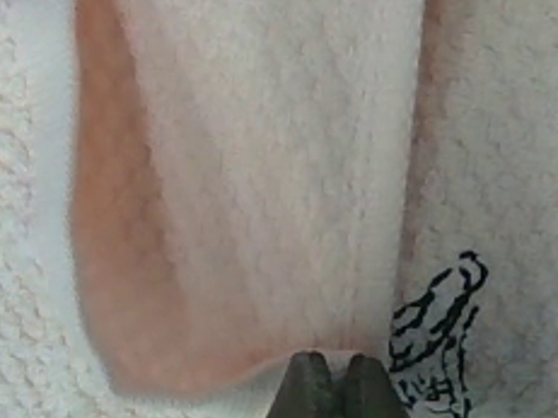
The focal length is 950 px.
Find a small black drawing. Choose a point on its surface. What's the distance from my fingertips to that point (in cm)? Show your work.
Where the fingertips would meet: at (341, 382), depth ≈ 14.9 cm
Small black drawing: at (431, 327), depth ≈ 14.7 cm
Forward = object depth - fingertip depth = 14.7 - 14.9 = -0.2 cm
Right of the fingertips ≈ 1.4 cm
Down from the fingertips ≈ -0.9 cm
Distance = sqrt(forward^2 + right^2 + down^2) = sqrt((-0.2)^2 + 1.4^2 + (-0.9)^2) = 1.7 cm
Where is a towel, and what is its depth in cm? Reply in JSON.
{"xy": [71, 44], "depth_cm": 15.1}
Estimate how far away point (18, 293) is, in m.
0.175
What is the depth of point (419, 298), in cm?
14.7
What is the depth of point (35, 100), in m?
0.155
